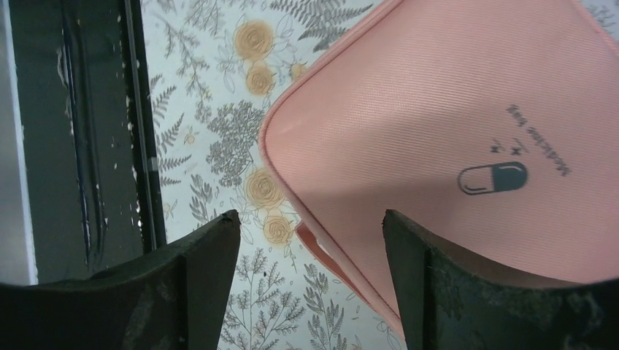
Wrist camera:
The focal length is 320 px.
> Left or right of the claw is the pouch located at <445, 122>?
Right
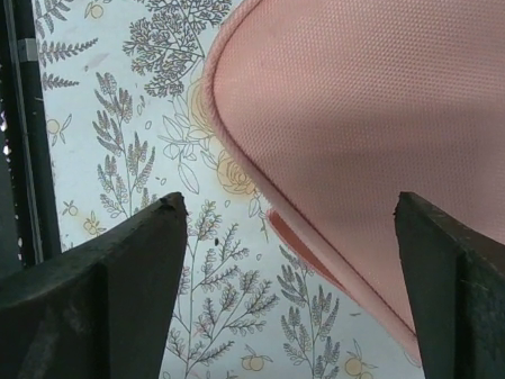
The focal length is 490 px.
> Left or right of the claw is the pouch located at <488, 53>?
Right
